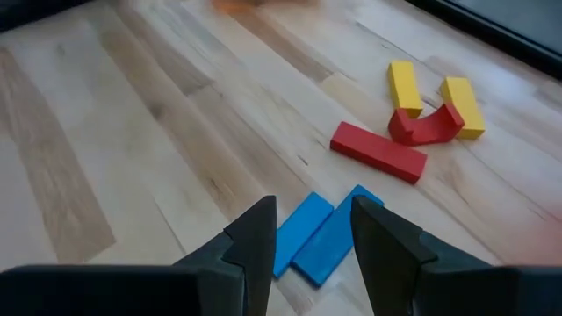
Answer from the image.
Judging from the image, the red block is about nine centimetres long.
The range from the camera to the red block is twenty-eight centimetres.
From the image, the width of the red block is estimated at three centimetres.
